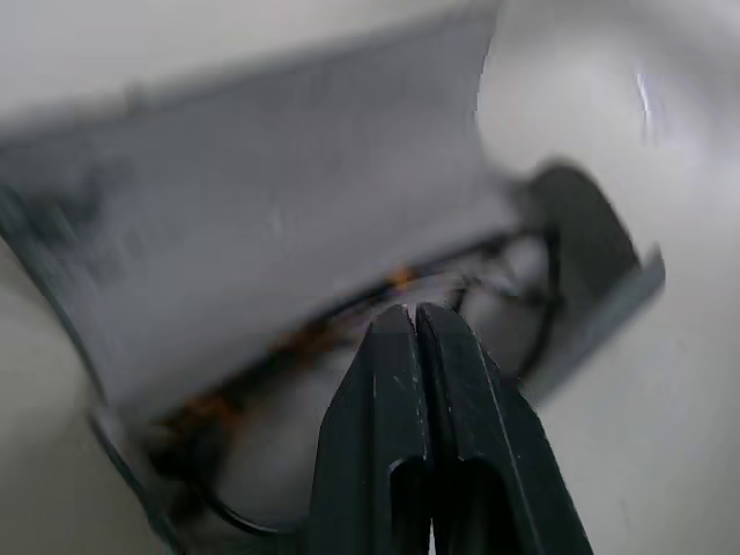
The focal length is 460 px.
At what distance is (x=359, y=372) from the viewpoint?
71 mm

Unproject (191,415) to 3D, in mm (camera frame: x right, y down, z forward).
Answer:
(-41, 31, 104)

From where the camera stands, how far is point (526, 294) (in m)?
0.155

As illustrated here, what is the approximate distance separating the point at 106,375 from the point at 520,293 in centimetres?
12.4

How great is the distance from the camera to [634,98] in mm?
213

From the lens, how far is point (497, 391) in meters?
0.065

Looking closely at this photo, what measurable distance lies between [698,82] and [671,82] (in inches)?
0.81

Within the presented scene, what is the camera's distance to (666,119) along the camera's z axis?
0.214 metres

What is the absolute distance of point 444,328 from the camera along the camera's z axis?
7.6cm

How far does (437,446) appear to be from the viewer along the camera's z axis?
61 millimetres

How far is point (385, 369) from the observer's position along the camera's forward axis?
69mm

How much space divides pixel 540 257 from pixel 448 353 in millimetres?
106

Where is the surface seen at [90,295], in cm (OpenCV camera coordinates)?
(-6.5, 0.4, 10.6)

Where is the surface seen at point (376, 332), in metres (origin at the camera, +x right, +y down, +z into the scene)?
(0.001, 0.009, 0.077)

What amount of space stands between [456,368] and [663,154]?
0.190 metres

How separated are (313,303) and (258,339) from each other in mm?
18

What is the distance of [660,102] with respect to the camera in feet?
0.717
